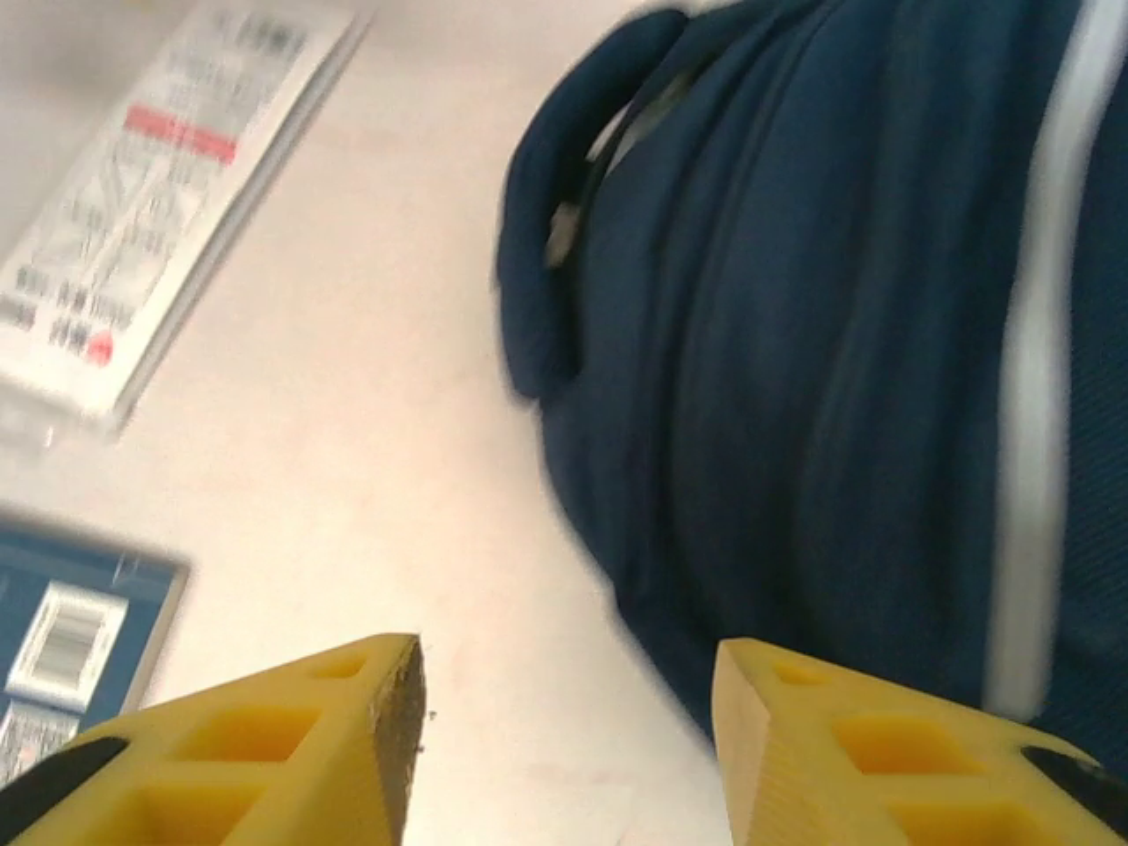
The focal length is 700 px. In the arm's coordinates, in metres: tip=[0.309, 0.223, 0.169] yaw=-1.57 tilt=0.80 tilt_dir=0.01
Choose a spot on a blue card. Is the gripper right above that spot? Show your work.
Blue card: at (71, 654)
Going straight down, the gripper lands at: (573, 664)
Gap right in the picture: about -0.171 m
Gap up in the picture: about 0.001 m
Picture right, in the arm's axes = (cos(yaw), sin(yaw)) = (cos(-1.57), sin(-1.57)) = (0.001, -1.000)
Picture up, in the arm's axes = (-sin(yaw), cos(yaw)) = (1.000, 0.001)
Move = gap right * picture right + gap up * picture up = -0.171 * (0.001, -1.000) + 0.001 * (1.000, 0.001) = (0.001, 0.171) m
Goal = tip + move = (0.309, 0.223) + (0.001, 0.171) = (0.310, 0.394) m
Length of the move = sqrt(0.001^2 + 0.171^2) = 0.171 m
Lined up (within 0.02 m)? 0.171 >= 0.02, so no
